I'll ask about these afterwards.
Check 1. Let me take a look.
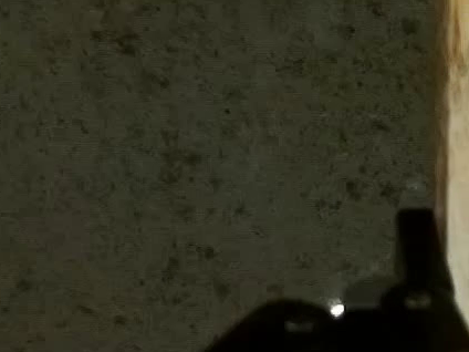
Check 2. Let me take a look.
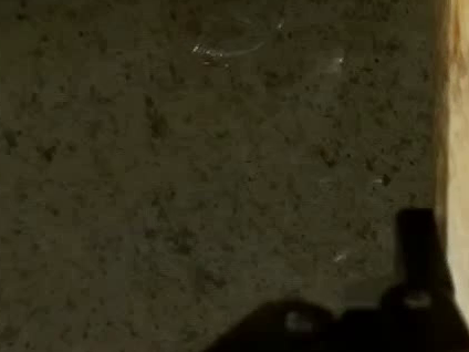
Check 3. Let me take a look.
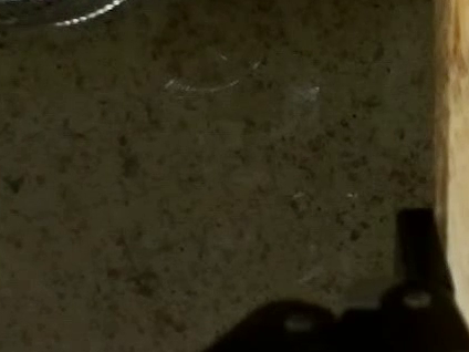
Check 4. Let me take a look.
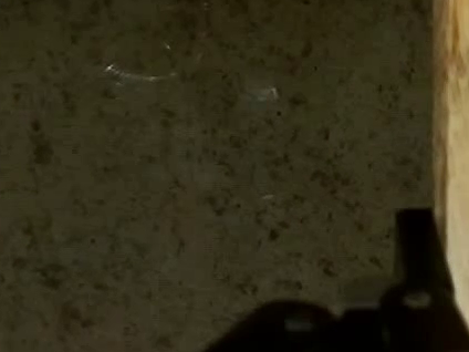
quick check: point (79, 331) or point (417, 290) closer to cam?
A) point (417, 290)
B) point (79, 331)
A)
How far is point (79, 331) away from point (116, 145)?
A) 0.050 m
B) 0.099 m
B)
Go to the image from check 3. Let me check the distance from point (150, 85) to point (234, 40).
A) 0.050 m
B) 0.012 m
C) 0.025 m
A)
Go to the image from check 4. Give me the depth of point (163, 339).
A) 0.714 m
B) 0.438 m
B)
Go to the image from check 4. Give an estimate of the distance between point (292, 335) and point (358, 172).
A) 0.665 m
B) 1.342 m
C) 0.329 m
C)
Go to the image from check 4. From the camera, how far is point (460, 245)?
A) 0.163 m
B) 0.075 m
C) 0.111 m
A)
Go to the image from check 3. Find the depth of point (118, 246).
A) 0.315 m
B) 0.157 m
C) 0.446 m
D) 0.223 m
C)
